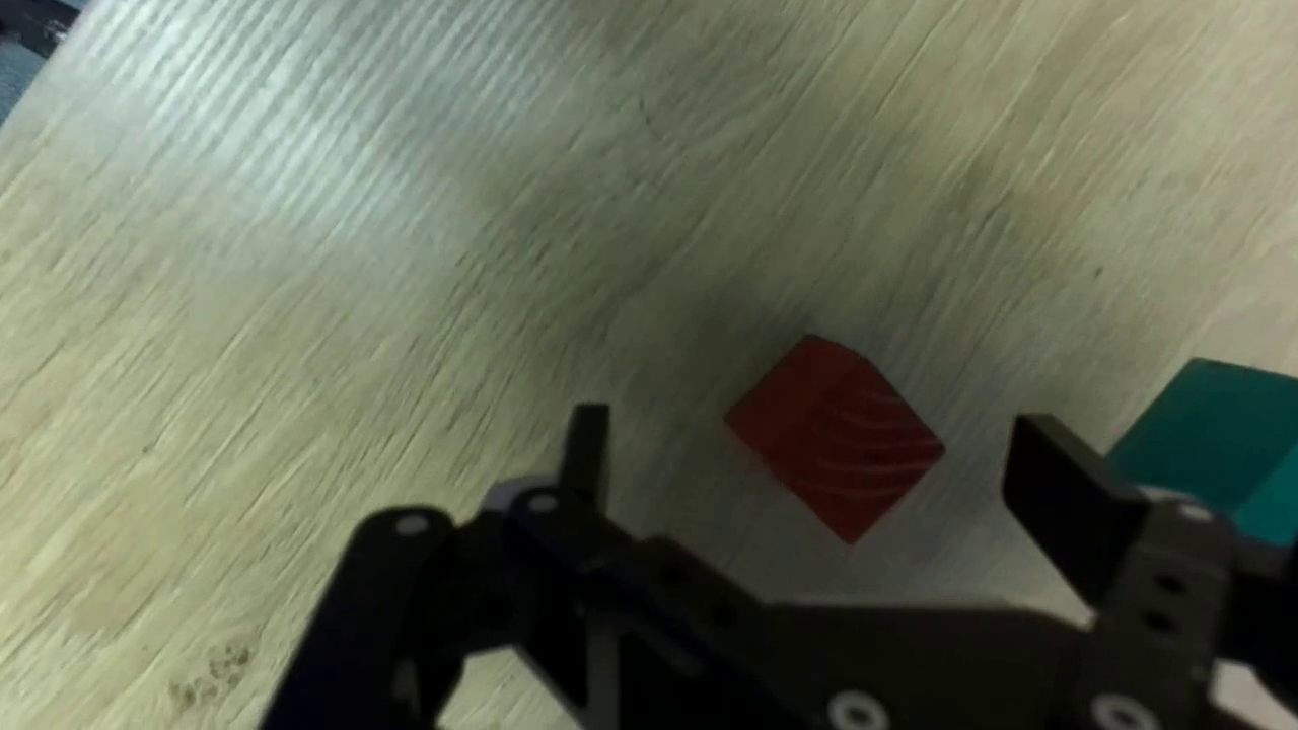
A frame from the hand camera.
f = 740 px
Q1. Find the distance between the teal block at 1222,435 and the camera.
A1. 22.8 cm

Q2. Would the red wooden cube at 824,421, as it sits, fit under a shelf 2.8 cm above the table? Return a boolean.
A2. False

